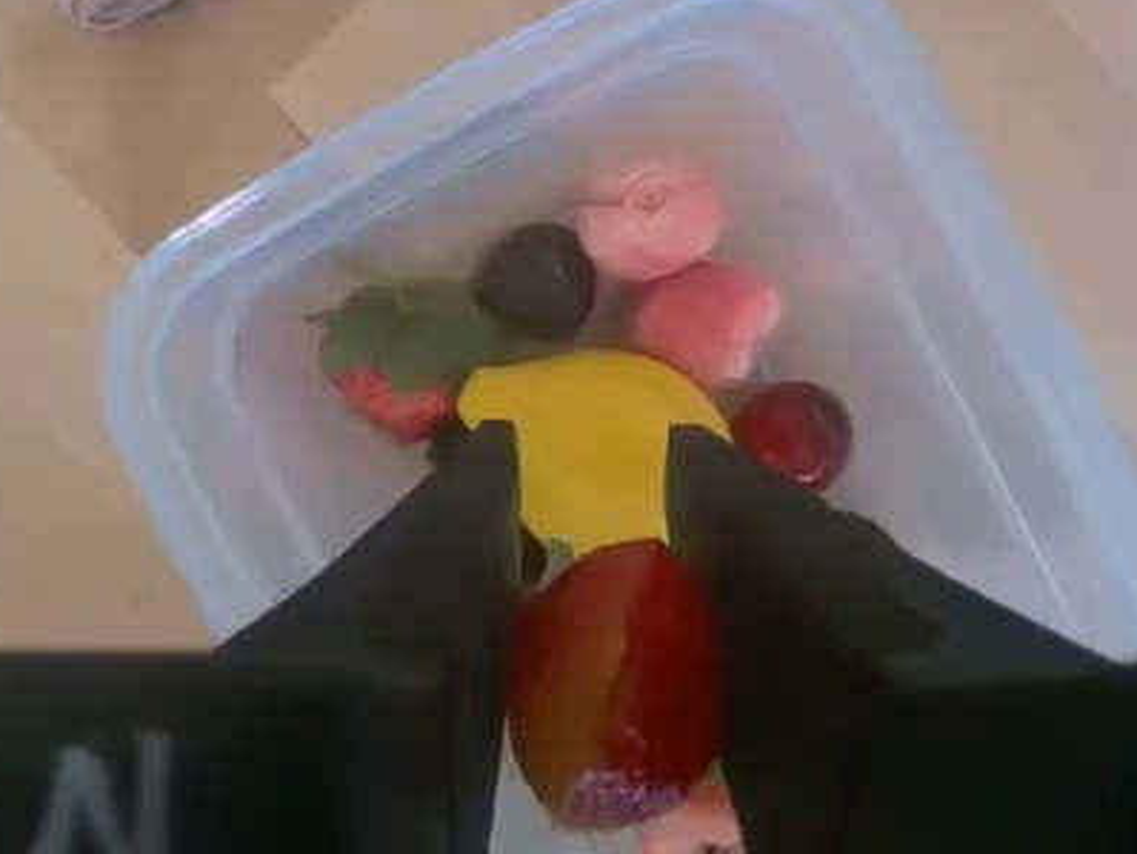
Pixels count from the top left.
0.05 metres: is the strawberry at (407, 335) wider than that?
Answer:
no
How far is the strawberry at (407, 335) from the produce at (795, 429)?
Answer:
approx. 0.076 metres
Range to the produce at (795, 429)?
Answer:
approx. 0.176 metres
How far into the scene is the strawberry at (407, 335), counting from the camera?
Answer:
approx. 0.181 metres
